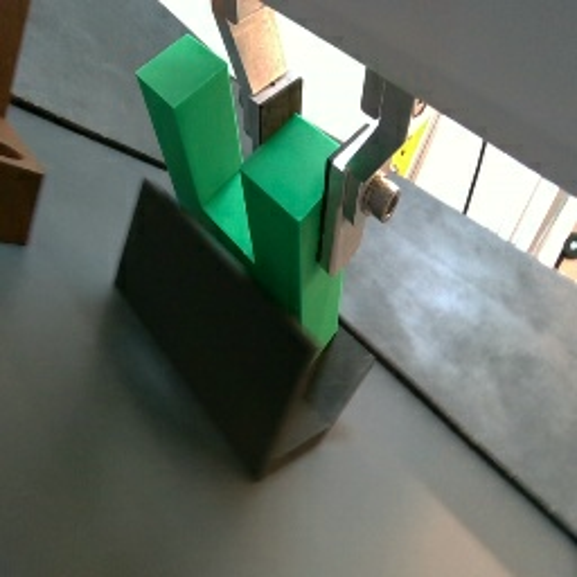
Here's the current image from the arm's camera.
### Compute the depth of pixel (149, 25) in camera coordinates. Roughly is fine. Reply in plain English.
Pixel (149, 25) sits 0.51 m from the camera.

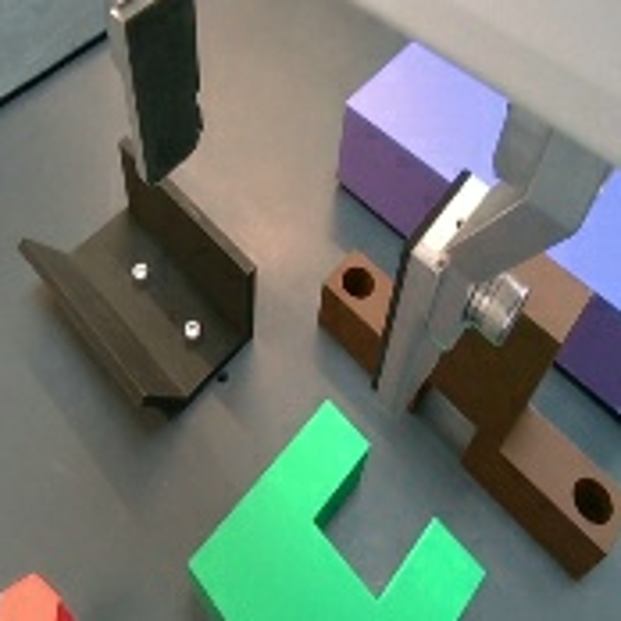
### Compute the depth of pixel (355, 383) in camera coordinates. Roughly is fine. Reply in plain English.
Pixel (355, 383) sits 0.34 m from the camera.

